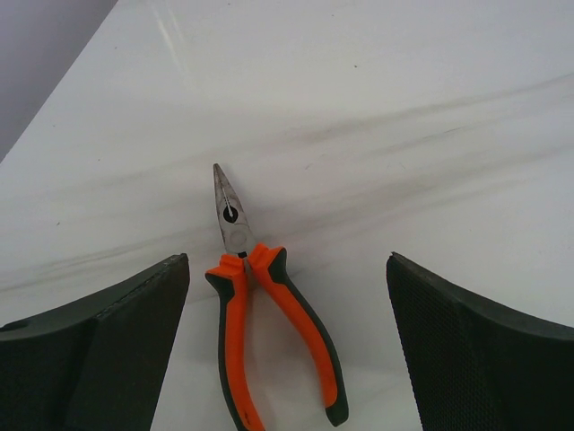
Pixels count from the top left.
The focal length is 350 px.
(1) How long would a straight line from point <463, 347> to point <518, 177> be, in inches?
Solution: 7.6 in.
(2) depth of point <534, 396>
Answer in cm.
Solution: 6.1 cm.
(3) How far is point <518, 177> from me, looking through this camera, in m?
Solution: 0.232 m.
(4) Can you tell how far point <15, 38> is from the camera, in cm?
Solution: 33.8 cm.
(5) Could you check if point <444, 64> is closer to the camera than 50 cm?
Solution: Yes.
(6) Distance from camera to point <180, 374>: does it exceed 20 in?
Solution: No.
